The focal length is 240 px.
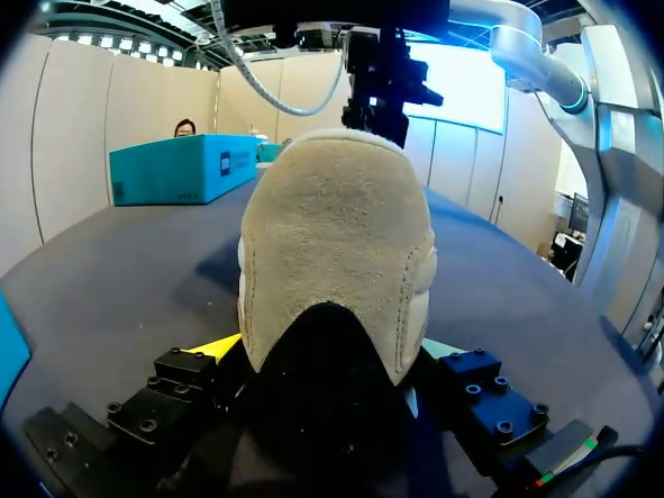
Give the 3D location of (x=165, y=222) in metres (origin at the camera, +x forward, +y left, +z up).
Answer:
(0.321, 0.274, 0.044)

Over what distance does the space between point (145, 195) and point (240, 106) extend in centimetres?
242.9

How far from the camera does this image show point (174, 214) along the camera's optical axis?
1.182 feet

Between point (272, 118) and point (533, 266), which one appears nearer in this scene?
point (533, 266)

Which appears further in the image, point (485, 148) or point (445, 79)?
point (485, 148)

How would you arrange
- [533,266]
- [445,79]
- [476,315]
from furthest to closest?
[445,79] → [533,266] → [476,315]

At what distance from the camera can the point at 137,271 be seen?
0.189 m

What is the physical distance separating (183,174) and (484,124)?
175.7 cm

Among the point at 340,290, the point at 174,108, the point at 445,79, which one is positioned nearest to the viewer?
the point at 340,290

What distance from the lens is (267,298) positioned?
7.9 centimetres

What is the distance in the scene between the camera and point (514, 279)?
24.2 centimetres

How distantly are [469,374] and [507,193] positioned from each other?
8.689 ft

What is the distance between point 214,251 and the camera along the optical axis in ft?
0.818

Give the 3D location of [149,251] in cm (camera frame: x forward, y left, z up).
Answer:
(23.0, 22.3, -0.3)

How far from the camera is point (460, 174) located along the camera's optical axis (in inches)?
76.18

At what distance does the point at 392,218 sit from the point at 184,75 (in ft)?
9.849

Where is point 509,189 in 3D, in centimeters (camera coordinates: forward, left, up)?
(190.7, -184.5, 61.6)

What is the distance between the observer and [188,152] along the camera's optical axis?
36.8 centimetres

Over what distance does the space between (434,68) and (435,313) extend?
1.855 meters

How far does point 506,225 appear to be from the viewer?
80.60 inches

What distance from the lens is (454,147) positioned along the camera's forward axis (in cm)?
185.6

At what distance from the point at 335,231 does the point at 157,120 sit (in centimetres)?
271.9
